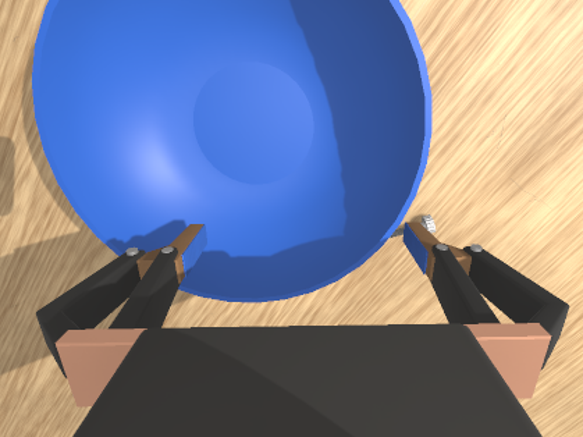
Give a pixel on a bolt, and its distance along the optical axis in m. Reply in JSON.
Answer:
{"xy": [425, 221], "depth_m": 0.202}

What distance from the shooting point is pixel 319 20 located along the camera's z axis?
15.1cm

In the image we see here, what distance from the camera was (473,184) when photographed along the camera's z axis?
0.648 ft

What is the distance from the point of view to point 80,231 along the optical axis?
0.759 ft

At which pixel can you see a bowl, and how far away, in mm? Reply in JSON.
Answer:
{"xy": [233, 93], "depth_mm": 182}

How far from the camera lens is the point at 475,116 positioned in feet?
0.592

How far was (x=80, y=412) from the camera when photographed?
307mm

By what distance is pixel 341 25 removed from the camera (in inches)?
5.80
